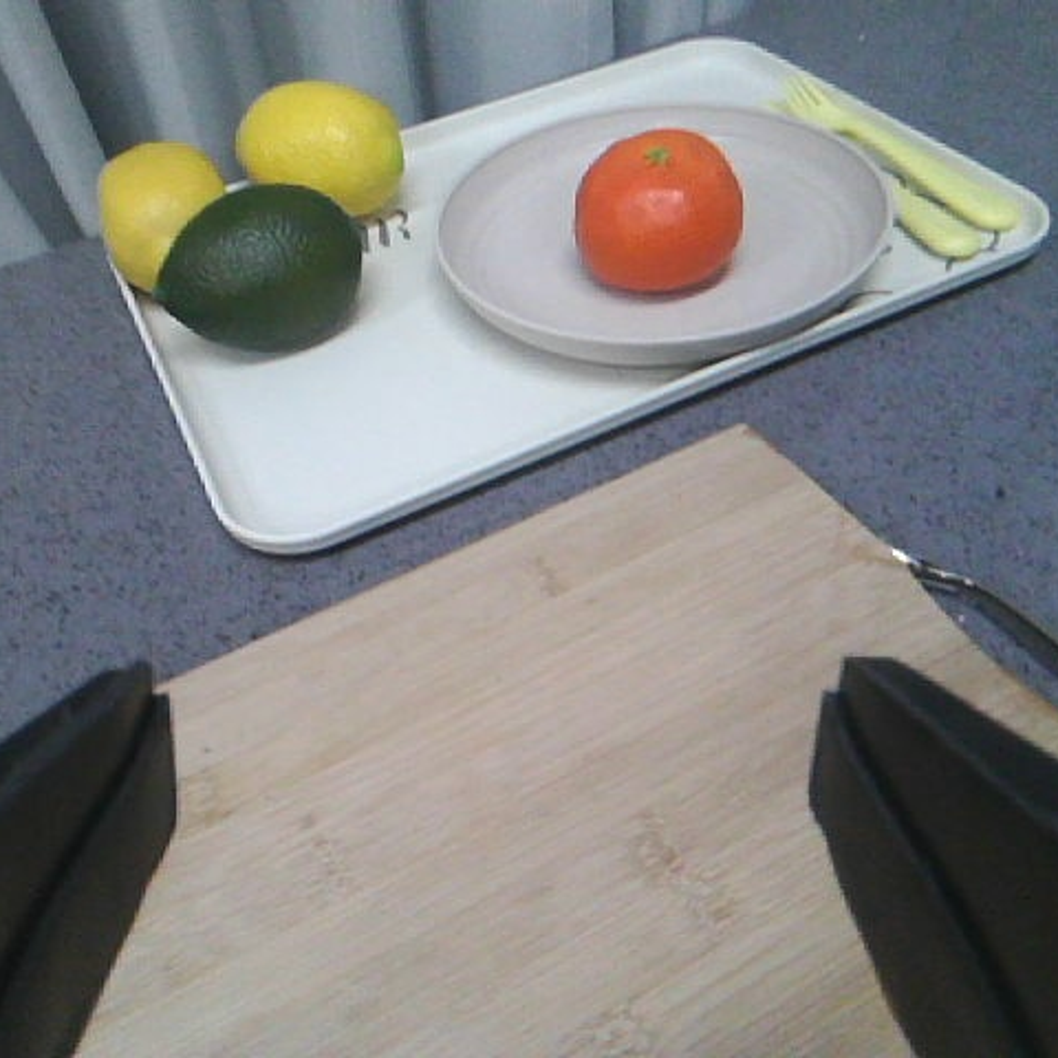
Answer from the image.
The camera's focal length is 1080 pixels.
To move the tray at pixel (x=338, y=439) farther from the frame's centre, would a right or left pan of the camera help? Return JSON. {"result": "right"}
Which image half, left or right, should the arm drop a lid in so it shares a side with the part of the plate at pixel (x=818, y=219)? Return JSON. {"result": "right"}
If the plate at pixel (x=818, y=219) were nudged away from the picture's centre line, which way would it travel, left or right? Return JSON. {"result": "right"}
